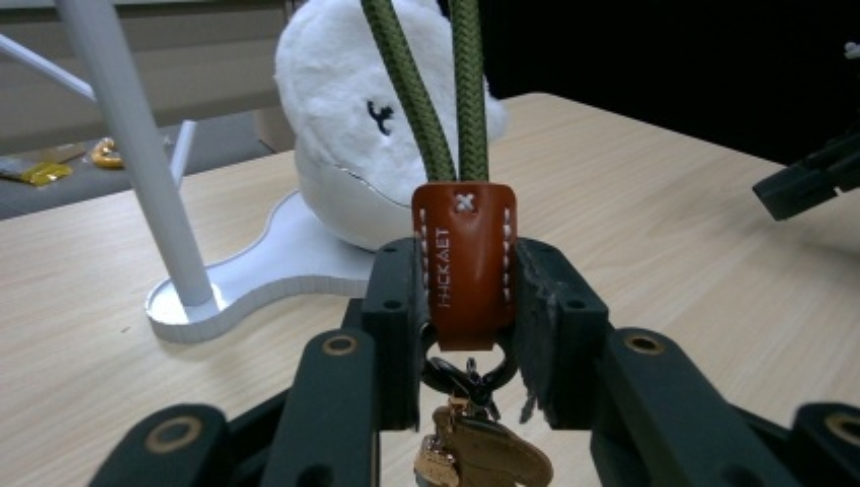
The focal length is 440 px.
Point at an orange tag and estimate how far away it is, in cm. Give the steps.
Position in the image: (463, 212)
Endpoints: (462, 183), (471, 349)
Size in the image = sqrt((471 - 462)**2 + (349 - 183)**2) = 166 px
Real size ~ 3.8 cm
Depth = focal length * real size / size in the image = 440 * 3.8 / 166 = 10.1 cm
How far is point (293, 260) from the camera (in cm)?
31.2
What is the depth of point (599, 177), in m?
0.472
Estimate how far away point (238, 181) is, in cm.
43.4
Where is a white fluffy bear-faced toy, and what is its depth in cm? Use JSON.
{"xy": [360, 165], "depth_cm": 26.7}
